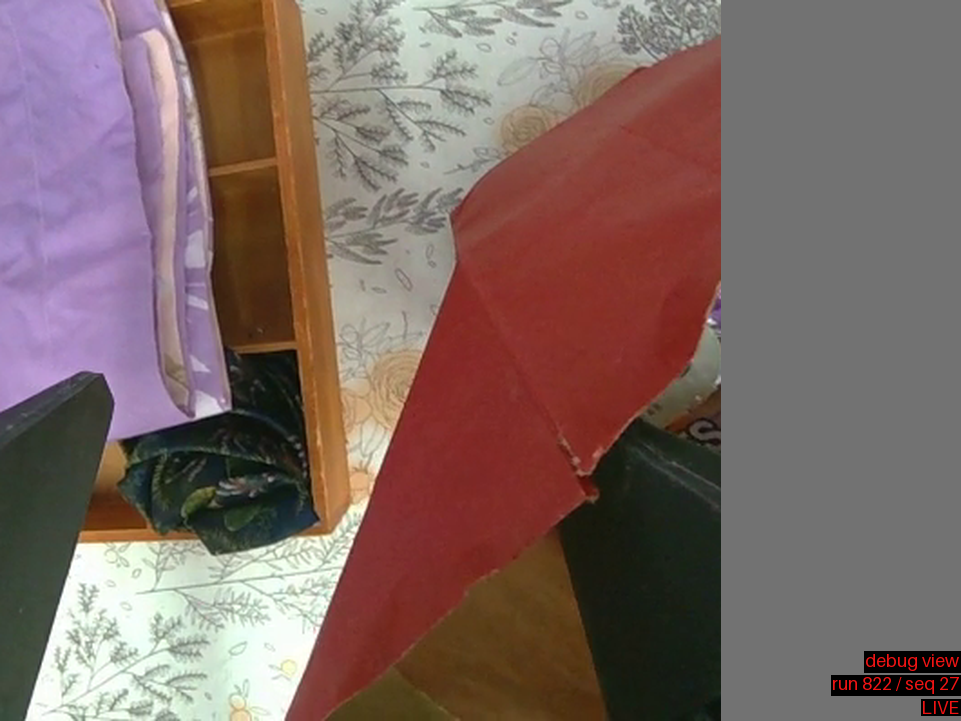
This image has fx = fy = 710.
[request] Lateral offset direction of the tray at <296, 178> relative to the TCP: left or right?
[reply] left
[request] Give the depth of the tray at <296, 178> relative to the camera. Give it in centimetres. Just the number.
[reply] 32.4
